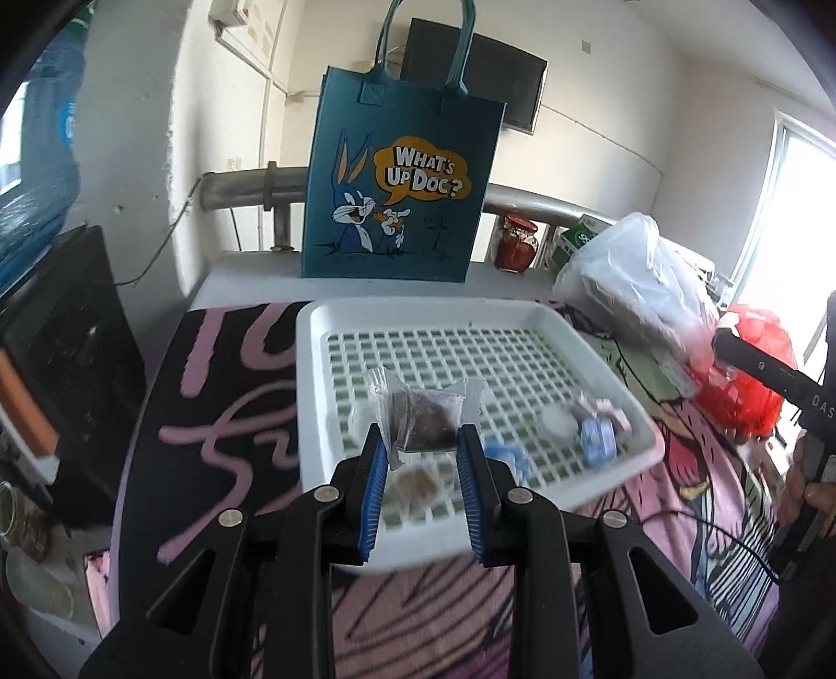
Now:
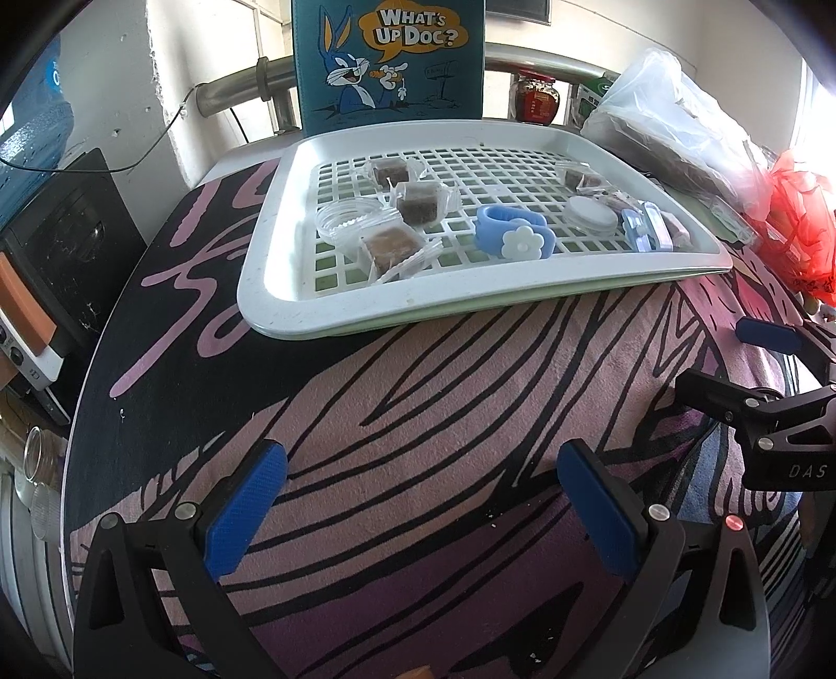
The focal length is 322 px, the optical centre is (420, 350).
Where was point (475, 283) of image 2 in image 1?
hidden
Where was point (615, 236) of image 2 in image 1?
[573, 441]
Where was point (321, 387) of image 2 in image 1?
[369, 583]
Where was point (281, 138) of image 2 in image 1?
[276, 257]
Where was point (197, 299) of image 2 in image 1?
[234, 485]
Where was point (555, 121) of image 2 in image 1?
[530, 267]
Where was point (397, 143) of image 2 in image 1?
[398, 320]
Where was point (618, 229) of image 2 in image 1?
[577, 435]
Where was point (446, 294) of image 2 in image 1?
[465, 545]
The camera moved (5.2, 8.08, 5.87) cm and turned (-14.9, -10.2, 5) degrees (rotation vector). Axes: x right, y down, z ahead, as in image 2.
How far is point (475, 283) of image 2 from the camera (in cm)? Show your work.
Match in image 1: hidden, so can't triangulate
Depth by eye ≈ 11.2 cm
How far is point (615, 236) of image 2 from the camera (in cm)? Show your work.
Match in image 1: (573, 441)
Lens distortion: too large to triangulate
Depth by eye ≈ 18.1 cm
